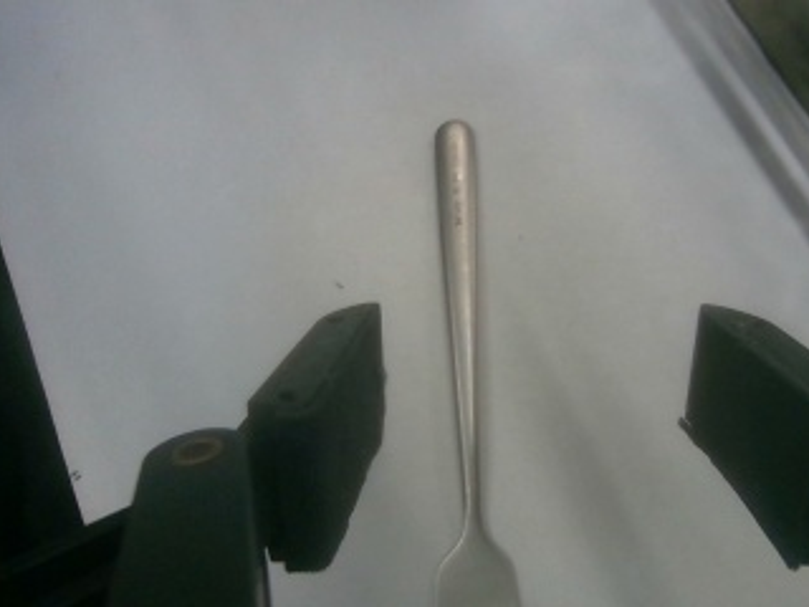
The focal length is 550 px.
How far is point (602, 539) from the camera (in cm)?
15.8
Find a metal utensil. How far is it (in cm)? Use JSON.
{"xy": [474, 575], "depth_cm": 15.6}
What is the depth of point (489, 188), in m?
0.18
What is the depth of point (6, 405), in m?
0.17
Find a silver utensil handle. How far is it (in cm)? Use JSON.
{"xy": [456, 155], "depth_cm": 18.4}
